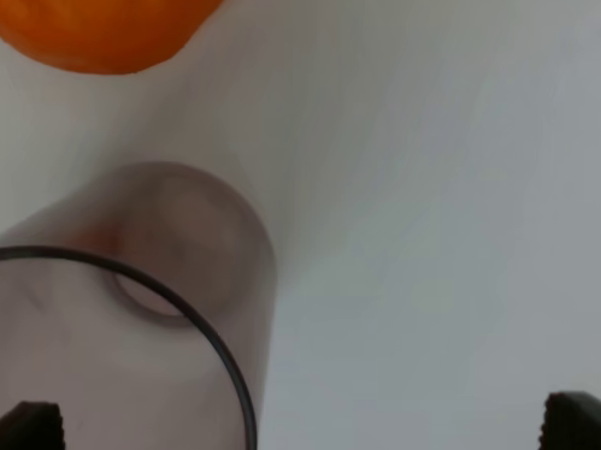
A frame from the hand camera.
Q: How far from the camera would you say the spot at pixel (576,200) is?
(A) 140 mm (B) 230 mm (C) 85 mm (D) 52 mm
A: (B) 230 mm
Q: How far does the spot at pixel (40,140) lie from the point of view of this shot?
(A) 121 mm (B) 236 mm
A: (B) 236 mm
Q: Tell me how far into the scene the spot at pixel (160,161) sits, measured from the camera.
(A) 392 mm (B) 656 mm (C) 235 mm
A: (C) 235 mm
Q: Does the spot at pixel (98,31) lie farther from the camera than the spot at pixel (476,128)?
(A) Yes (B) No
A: (B) No
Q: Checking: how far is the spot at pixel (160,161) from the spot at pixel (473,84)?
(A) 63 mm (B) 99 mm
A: (B) 99 mm
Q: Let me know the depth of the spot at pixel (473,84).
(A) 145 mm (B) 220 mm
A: (B) 220 mm
